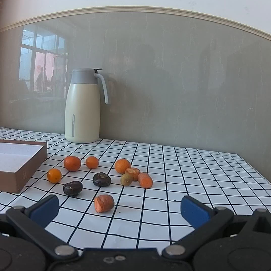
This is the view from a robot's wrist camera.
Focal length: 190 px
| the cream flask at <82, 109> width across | 12.9 centimeters |
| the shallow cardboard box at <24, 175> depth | 36.2 centimeters |
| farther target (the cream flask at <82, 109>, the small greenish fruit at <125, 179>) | the cream flask |
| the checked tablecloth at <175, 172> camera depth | 50.0 centimeters |
